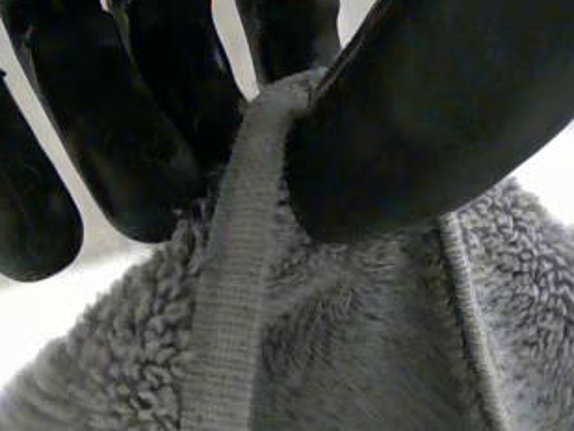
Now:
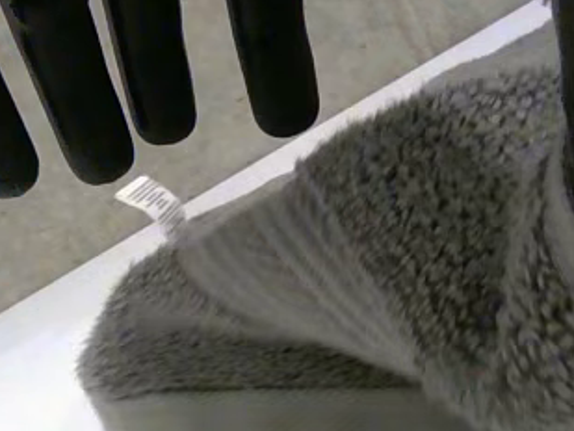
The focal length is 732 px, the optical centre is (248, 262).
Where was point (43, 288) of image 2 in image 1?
out of view
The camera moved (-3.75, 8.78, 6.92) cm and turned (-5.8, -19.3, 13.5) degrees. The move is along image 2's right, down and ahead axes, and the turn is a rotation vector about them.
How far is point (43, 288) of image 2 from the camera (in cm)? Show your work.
In image 1: out of view, so can't triangulate
Depth: about 58.5 cm
